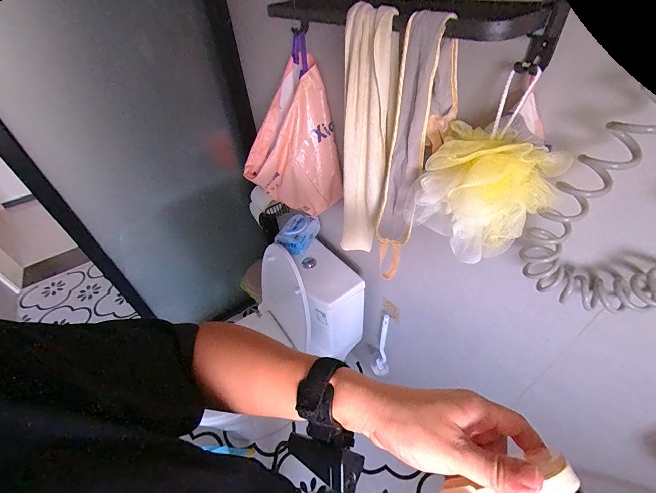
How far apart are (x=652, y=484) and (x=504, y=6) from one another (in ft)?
2.66

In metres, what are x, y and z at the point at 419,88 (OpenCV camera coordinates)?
(0.128, -0.221, 0.421)

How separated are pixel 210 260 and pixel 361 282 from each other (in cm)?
91.0

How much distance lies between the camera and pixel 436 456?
8.59 inches

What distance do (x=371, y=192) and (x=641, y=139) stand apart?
0.39 metres

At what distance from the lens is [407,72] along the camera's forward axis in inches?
16.78

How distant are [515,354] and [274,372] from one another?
2.044 ft

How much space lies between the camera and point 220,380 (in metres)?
0.31

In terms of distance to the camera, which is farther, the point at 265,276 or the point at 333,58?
the point at 265,276

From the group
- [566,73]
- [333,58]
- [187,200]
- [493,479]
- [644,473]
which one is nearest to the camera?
[493,479]

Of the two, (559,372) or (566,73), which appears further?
(559,372)

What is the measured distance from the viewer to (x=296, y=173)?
0.91 metres

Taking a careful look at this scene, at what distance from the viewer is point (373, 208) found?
65.6 cm

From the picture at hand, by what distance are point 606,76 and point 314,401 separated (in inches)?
19.07

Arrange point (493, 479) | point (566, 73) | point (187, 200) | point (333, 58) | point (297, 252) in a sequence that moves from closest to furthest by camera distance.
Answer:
point (493, 479) → point (566, 73) → point (333, 58) → point (297, 252) → point (187, 200)

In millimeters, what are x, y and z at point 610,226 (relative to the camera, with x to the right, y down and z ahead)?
(386, -28, 411)

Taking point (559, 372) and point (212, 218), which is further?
point (212, 218)

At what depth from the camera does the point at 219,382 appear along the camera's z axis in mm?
315

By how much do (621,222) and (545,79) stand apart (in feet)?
0.70

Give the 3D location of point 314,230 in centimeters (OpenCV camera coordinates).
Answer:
(-5.3, -6.2, 114.2)

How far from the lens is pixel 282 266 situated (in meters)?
1.15

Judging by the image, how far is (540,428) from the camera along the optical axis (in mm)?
684

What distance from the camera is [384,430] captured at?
0.759ft
